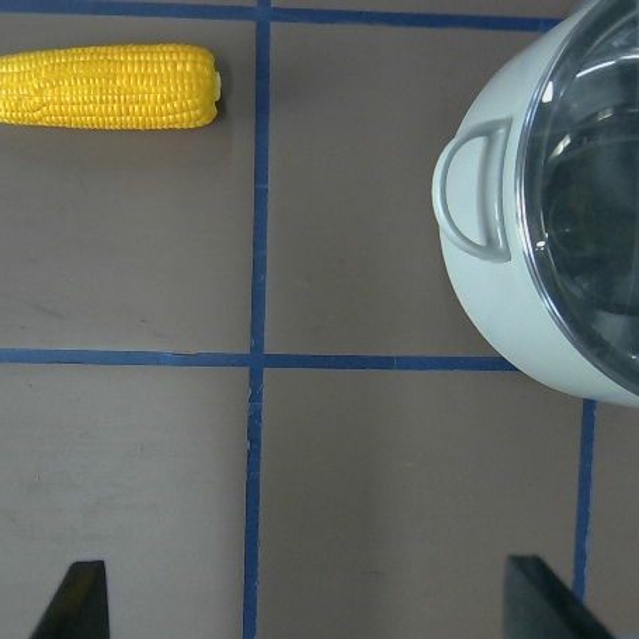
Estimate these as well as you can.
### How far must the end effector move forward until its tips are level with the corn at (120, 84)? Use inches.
approximately 10.3 inches

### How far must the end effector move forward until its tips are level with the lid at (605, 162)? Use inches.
approximately 10.2 inches

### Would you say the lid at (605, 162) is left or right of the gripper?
right

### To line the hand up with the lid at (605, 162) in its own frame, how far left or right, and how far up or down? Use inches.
right: 8.3 inches, up: 5.6 inches

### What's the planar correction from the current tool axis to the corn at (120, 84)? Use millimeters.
left: 92 millimeters, up: 188 millimeters

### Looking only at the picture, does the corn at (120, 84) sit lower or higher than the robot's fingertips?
higher

